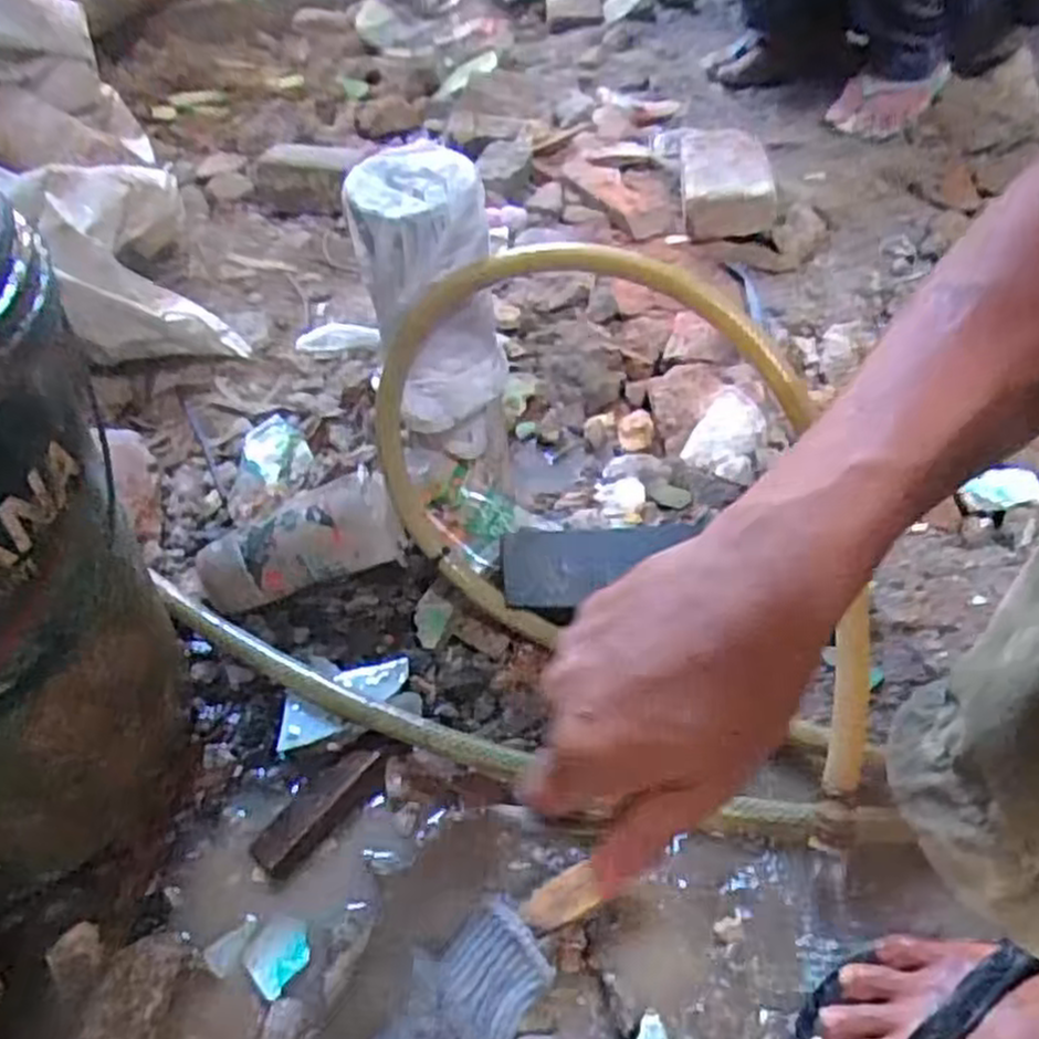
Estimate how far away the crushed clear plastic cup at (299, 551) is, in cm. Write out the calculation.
Edge pixels: (201, 584), (393, 509)
Real size ≈ 16.6 cm
Apparent size = √((393 - 201)² + (584 - 509)²) = 206 px
Focal length ≈ 860 px
Depth = focal length × real size / apparent size = 860 × 16.6 / 206 = 69.3 cm
